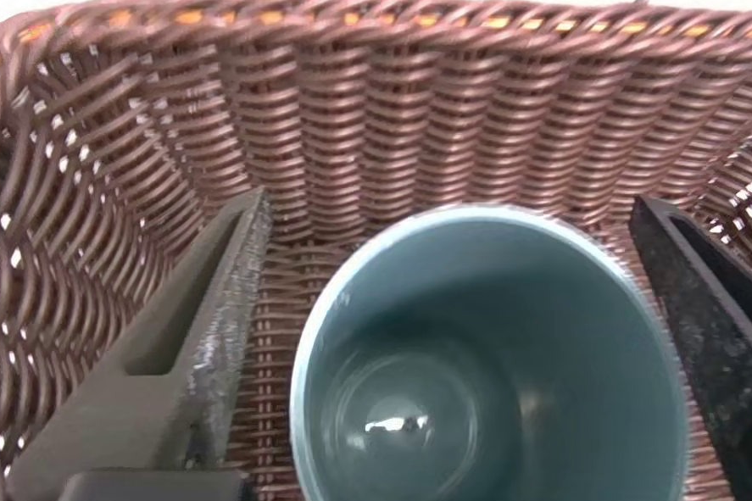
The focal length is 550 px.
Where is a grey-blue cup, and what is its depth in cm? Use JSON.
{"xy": [488, 397], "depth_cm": 18.5}
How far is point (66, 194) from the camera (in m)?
0.147
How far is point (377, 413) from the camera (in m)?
0.194
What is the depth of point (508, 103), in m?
0.172
